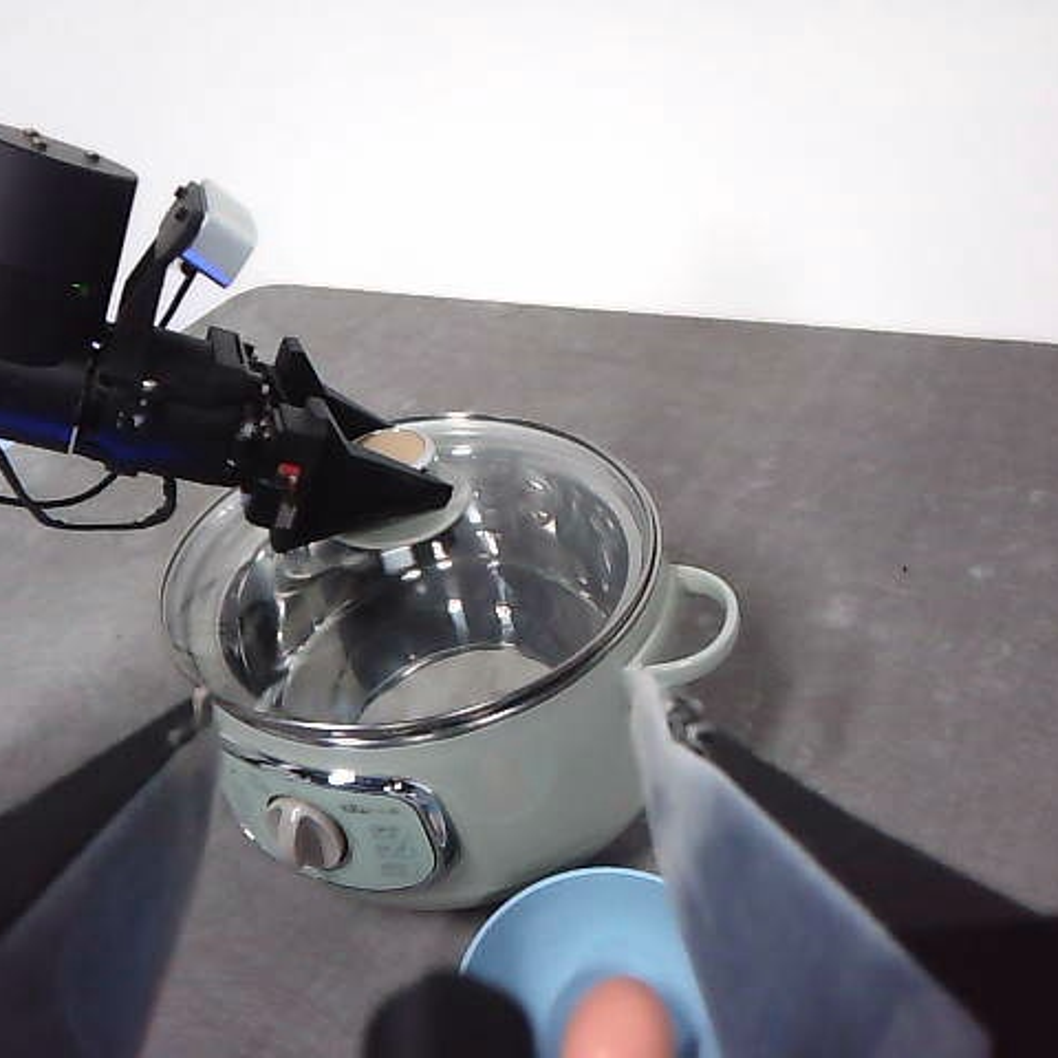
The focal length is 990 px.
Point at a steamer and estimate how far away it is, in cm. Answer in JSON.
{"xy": [461, 772], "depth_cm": 39.0}
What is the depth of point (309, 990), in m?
0.455
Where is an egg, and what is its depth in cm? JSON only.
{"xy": [620, 1019], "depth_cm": 37.9}
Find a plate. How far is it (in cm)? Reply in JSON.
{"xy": [538, 946], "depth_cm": 41.1}
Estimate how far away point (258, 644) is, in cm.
49.7
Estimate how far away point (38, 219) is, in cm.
32.5
